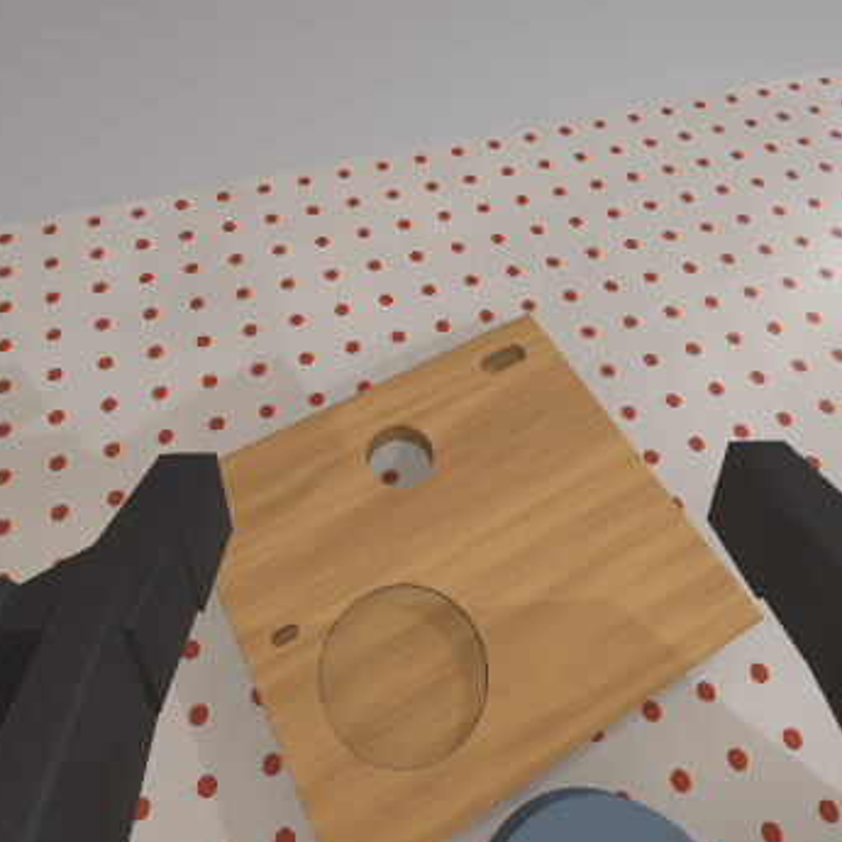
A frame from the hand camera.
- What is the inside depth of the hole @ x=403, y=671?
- ~0.2 inches.
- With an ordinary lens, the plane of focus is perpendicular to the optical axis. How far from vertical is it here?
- ~65 deg.
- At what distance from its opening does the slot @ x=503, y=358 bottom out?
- ~0.3 inches.
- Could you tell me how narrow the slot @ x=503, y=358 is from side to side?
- ~0.3 inches.
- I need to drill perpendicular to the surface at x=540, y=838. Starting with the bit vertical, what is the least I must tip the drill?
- ~0 deg.
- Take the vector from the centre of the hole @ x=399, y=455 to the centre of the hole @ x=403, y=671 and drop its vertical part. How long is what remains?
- ~2.8 inches.
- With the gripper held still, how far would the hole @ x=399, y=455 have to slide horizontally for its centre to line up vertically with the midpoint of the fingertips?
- ~1.9 inches.
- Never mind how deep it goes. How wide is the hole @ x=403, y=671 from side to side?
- ~2.0 inches.
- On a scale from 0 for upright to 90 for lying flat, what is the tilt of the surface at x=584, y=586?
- ~90 deg.
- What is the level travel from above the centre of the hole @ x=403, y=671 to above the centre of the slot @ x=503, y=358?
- ~4.6 inches.
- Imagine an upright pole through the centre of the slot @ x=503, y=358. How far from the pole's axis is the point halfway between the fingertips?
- ~3.6 inches.
